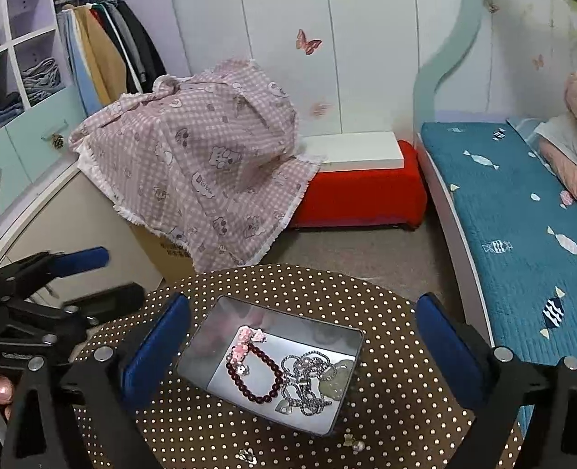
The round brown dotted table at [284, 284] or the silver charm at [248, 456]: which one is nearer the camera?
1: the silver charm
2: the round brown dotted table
1

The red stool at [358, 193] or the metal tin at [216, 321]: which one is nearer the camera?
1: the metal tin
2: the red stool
1

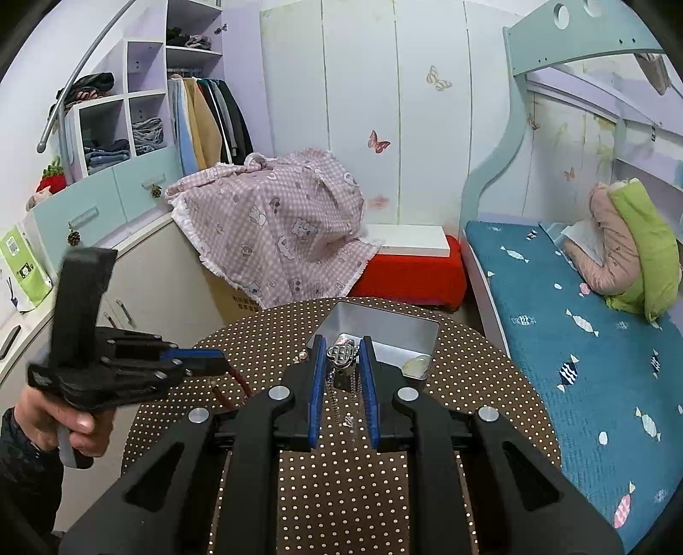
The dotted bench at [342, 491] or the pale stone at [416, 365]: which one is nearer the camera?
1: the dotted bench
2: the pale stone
1

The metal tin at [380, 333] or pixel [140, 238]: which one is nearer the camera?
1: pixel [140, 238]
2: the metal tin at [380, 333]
2

